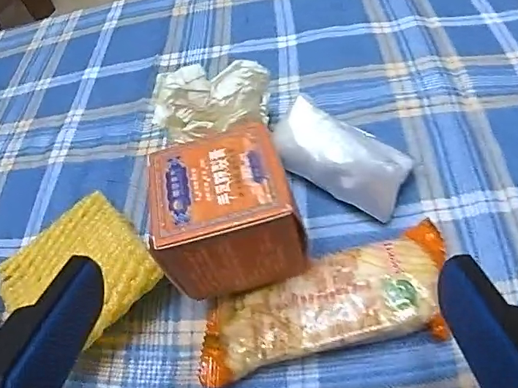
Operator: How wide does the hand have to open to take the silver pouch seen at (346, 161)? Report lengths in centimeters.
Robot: 3.2 centimetres
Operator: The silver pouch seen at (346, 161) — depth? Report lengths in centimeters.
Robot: 19.9 centimetres
